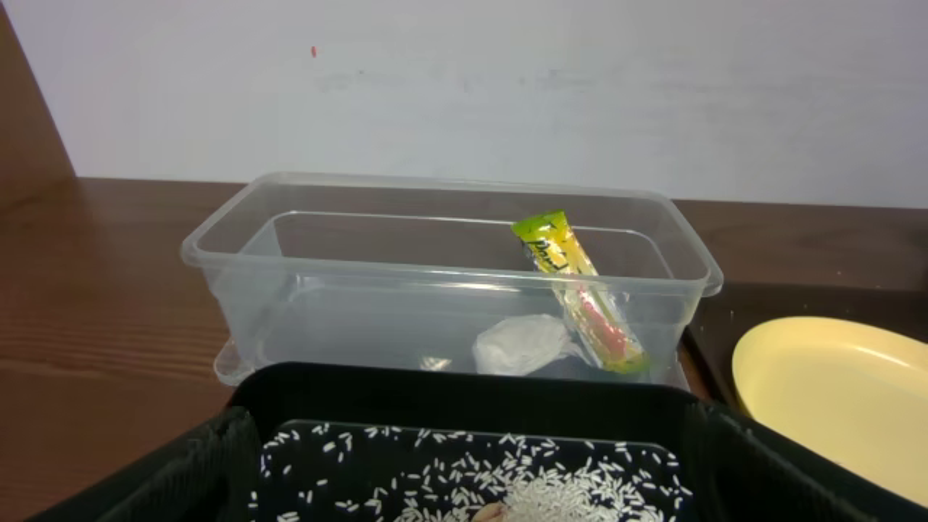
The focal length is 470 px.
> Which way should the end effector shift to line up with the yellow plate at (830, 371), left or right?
Right.
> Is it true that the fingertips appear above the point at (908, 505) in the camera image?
Yes.
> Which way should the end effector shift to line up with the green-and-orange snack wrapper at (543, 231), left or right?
Right.
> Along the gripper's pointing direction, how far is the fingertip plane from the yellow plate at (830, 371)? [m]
0.196 meters.
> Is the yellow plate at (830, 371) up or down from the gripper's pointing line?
Down.
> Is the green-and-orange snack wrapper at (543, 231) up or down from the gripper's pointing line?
Down.
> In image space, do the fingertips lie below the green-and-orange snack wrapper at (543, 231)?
Yes.
